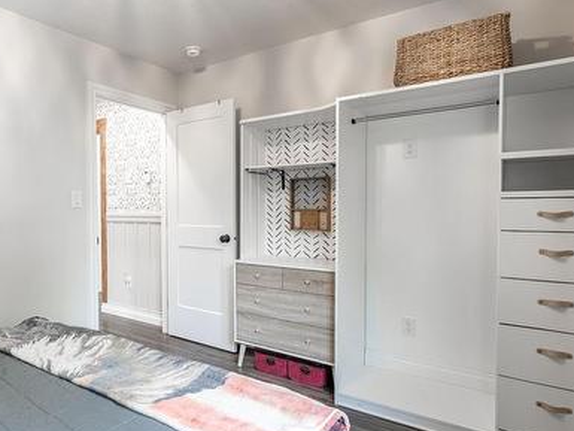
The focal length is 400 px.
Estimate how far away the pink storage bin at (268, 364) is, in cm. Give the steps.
Endpoints: (253, 359), (287, 369)
Actual span ≈ 25.8 cm
Apparent span = √((287 - 253)² + (369 - 359)²) = 35 px
Distance = focal length · actual span / apparent span = 400 · 25.8 / 35 = 294.9 cm
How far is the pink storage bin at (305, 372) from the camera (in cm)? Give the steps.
Endpoints: (287, 370), (329, 379)
Actual span ≈ 28.8 cm
Apparent span = √((329 - 287)² + (379 - 370)²) = 43 px
Distance = focal length · actual span / apparent span = 400 · 28.8 / 43 = 267.9 cm
